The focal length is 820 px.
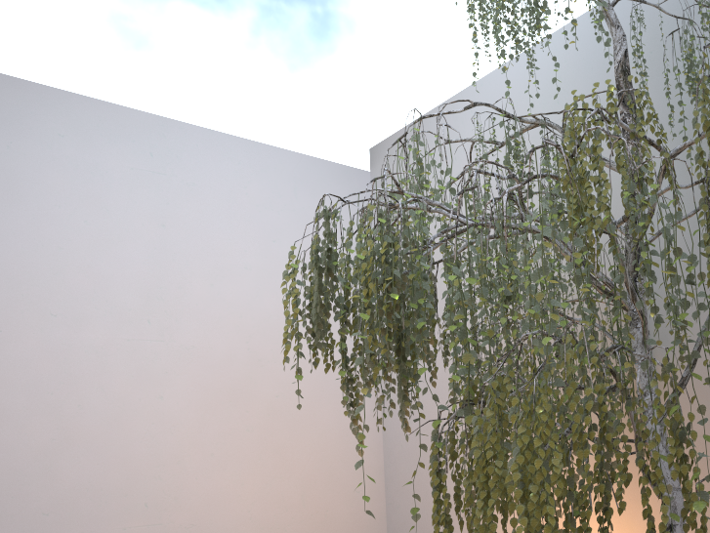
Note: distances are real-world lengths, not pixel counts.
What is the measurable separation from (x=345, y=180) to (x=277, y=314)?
40.0 inches

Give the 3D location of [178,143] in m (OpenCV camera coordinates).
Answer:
(-0.90, -0.63, 4.73)

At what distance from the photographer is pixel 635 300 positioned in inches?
104

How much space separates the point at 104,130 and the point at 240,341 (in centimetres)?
122

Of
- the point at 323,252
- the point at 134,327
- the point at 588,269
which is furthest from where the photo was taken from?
the point at 134,327

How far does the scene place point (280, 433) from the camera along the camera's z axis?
4558 millimetres

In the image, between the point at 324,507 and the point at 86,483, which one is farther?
the point at 324,507

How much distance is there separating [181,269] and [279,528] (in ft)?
4.67

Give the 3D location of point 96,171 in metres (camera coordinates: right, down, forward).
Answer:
(-1.21, -0.44, 4.45)

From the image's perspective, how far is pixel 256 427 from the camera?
4.49m

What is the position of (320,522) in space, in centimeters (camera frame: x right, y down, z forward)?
(-17, 138, 453)

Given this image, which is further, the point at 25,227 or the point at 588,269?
the point at 25,227

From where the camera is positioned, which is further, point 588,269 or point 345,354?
point 345,354

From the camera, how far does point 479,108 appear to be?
15.1ft

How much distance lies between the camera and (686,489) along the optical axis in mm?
1715

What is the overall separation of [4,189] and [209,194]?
0.94 metres

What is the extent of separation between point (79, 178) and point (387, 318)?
2.52m

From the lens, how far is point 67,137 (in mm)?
4424

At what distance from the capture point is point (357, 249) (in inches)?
109

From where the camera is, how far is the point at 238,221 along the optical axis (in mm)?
4795

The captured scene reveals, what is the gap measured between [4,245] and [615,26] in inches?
110

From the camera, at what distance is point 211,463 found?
4.32 meters

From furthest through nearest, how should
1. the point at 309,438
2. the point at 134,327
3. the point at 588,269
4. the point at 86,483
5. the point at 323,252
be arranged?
the point at 309,438
the point at 134,327
the point at 86,483
the point at 323,252
the point at 588,269
